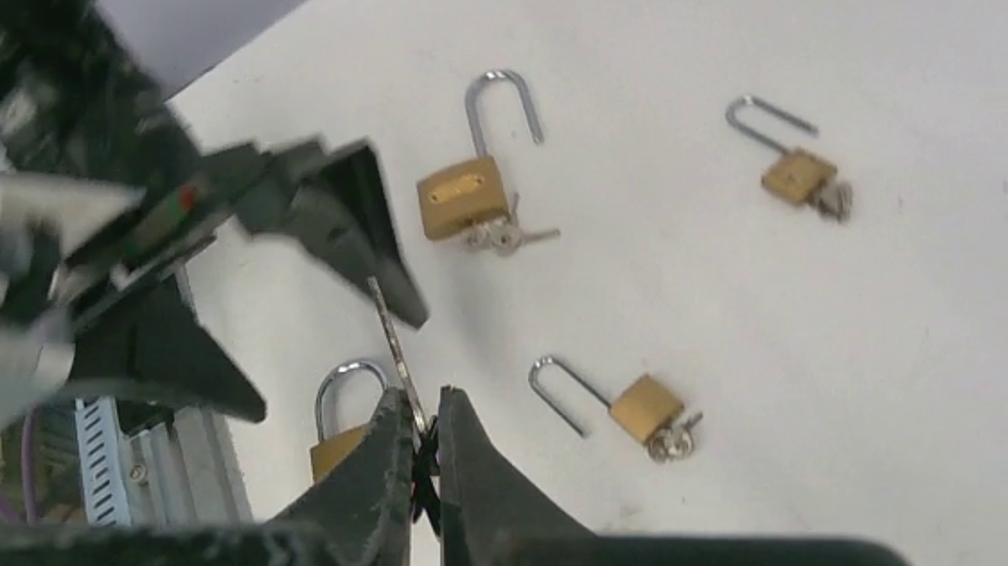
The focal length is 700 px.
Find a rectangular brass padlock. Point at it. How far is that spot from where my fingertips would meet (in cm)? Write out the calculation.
Where the fingertips would meet: at (429, 402), depth ≈ 14.9 cm
Rectangular brass padlock: at (802, 171), depth ≈ 38.0 cm
Forward = object depth - fingertip depth = 38.0 - 14.9 = 23.1 cm
Right of the fingertips ≈ 20.2 cm
Down from the fingertips ≈ -9.9 cm
Total distance = sqrt(forward^2 + right^2 + down^2) = sqrt(23.1^2 + 20.2^2 + (-9.9)^2) = 32.2 cm
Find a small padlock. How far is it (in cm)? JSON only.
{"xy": [462, 196], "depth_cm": 46.2}
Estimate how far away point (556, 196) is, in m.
0.453
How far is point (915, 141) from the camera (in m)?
0.376
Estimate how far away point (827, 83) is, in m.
0.412
